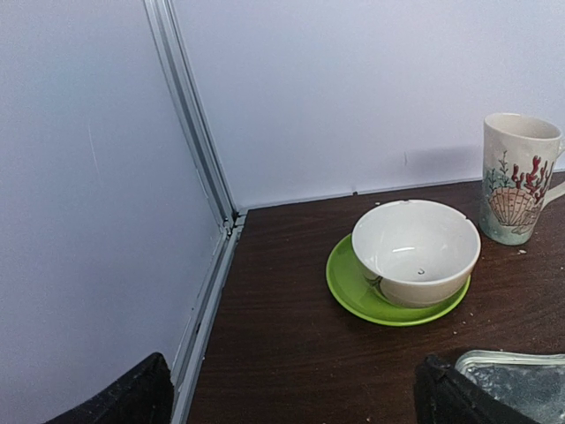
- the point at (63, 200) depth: 0.191 metres
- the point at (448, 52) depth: 0.346 metres
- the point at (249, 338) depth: 0.274 metres
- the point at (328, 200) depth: 0.465 metres
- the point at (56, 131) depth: 0.184 metres
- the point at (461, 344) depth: 0.215 metres
